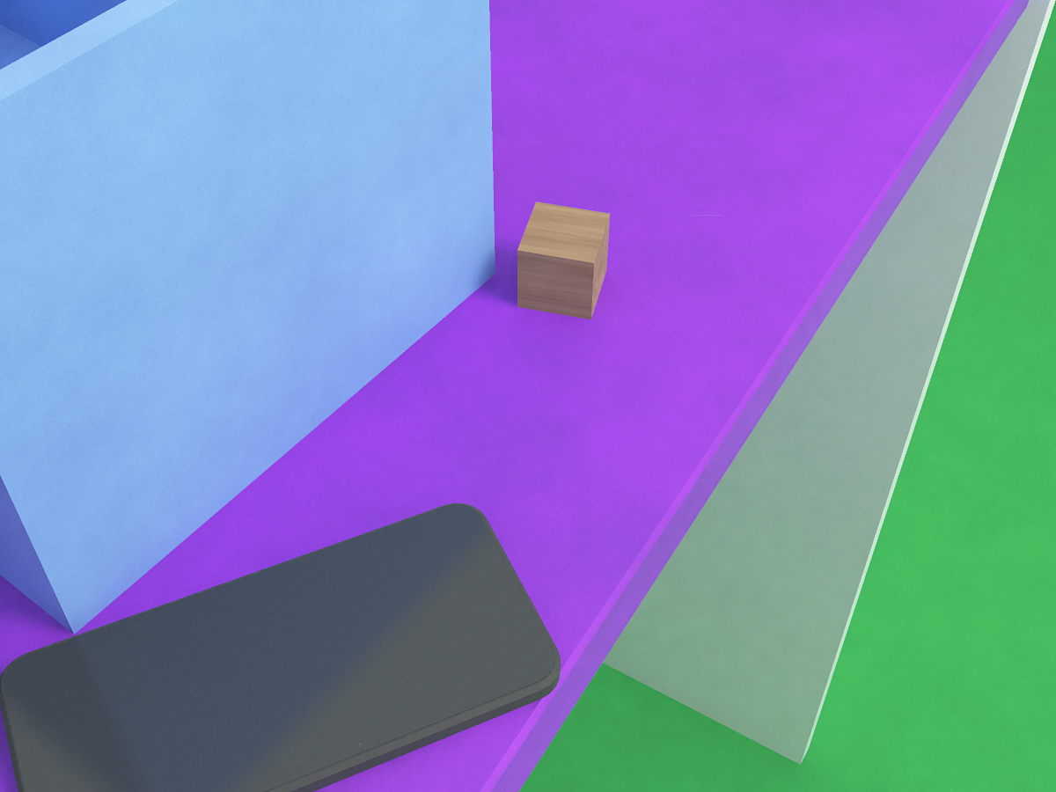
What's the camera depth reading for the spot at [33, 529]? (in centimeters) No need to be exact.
36 centimeters
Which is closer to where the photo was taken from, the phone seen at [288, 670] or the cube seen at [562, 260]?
The phone
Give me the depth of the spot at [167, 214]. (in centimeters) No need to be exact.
34 centimeters
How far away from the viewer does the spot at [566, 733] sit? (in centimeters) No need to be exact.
130 centimeters
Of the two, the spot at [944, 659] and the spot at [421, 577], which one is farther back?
The spot at [944, 659]
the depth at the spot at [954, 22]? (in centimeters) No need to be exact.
62 centimeters
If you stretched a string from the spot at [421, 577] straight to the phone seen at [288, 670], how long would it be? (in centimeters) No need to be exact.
5 centimeters
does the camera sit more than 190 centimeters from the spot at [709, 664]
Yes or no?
No
